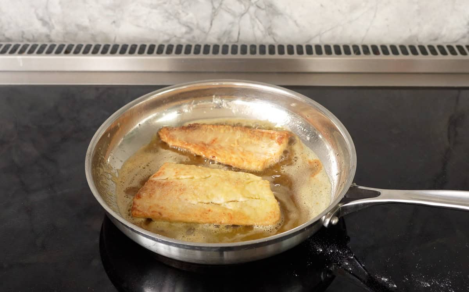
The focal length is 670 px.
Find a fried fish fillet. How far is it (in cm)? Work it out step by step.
Position in the image: (206, 196)
Edges: (138, 192), (276, 202)
Span in the image = √((276 - 138)² + (202 - 192)²) = 138 px
Actual span ≈ 13.2 cm
Distance = focal length · actual span / span in the image = 670 · 13.2 / 138 = 64.1 cm
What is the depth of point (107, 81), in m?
0.858
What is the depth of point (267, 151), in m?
0.707
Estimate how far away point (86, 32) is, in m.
0.874
